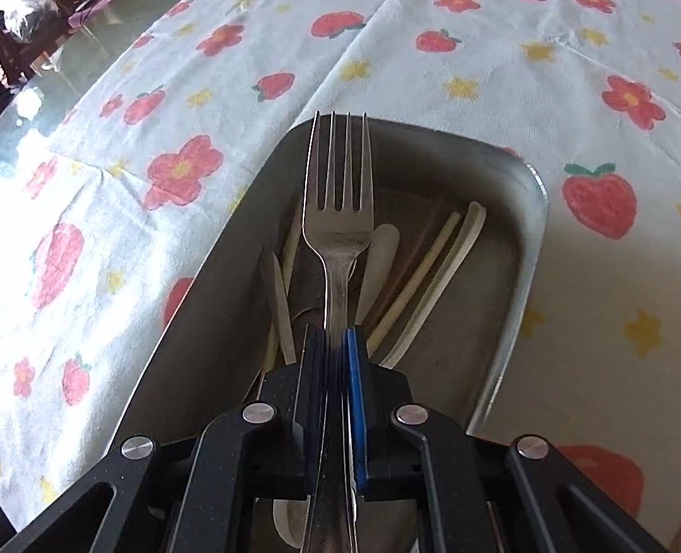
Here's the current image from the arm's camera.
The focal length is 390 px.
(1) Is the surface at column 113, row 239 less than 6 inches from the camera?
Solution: no
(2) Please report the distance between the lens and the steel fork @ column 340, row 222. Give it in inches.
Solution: 5.7
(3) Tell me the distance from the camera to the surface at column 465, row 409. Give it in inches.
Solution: 6.3
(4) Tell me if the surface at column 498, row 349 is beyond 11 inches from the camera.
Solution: no
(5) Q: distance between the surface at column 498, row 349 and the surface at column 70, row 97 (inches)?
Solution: 21.9
